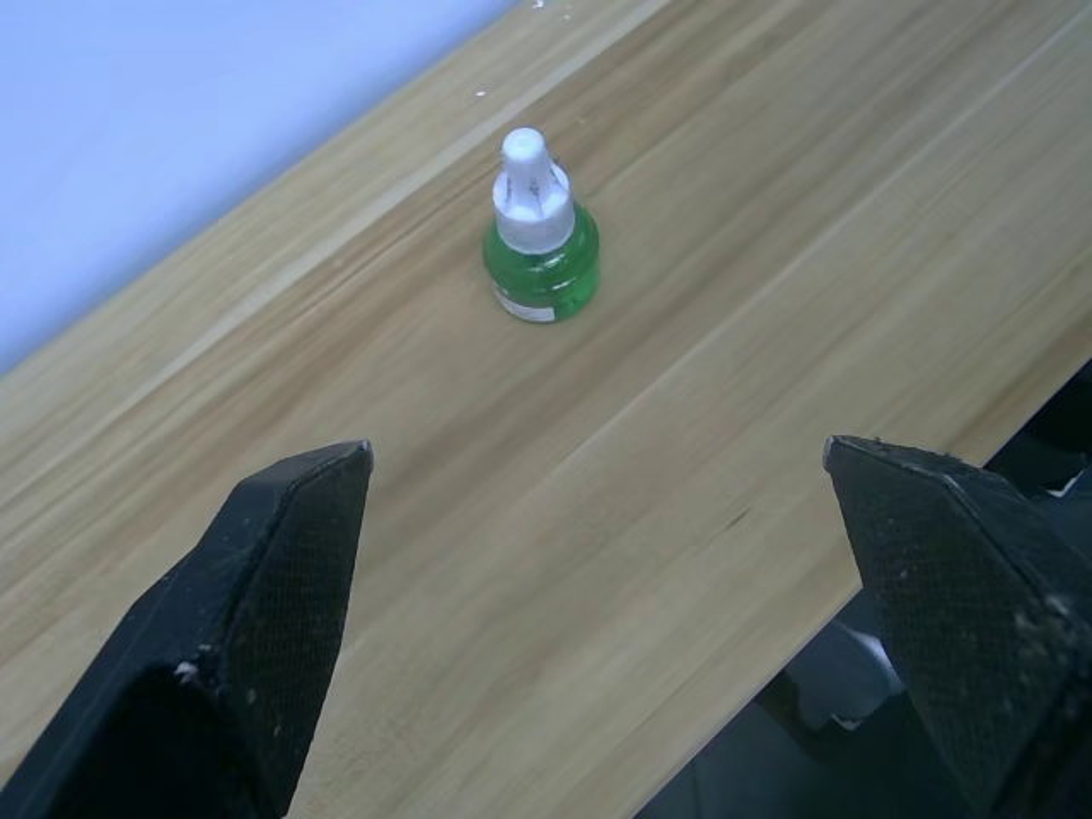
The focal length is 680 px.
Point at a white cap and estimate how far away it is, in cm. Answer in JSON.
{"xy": [533, 197], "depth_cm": 21.8}
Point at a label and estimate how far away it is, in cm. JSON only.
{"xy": [533, 314], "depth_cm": 26.1}
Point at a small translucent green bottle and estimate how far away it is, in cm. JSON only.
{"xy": [540, 248], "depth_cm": 23.2}
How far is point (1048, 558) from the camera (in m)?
0.064
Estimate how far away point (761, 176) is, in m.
0.286
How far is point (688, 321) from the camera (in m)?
0.266
